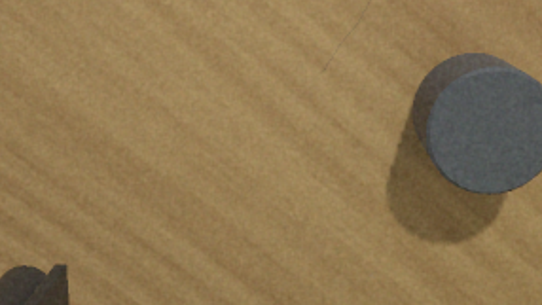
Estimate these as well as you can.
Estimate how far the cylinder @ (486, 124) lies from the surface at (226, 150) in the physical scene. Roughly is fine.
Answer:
9 cm.
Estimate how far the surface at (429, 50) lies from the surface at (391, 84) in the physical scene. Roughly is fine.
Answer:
2 cm.
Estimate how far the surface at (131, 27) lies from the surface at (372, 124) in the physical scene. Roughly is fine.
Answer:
9 cm.
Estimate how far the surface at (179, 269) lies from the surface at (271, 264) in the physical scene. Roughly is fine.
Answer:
4 cm.
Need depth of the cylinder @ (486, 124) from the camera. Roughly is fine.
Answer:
21 cm.
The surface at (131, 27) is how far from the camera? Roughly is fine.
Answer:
24 cm.
